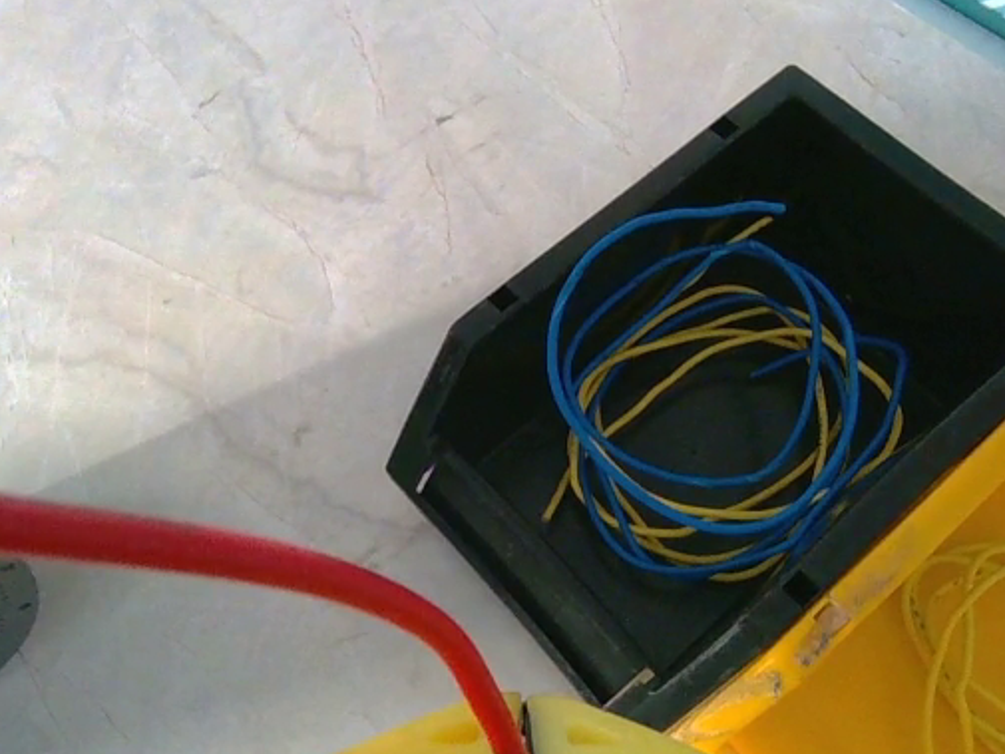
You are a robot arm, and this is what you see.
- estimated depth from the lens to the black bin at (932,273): 24.0 centimetres
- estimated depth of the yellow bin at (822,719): 24.8 centimetres
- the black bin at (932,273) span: 18.2 centimetres
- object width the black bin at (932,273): 11.9 centimetres
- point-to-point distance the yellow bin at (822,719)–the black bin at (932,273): 14.4 centimetres
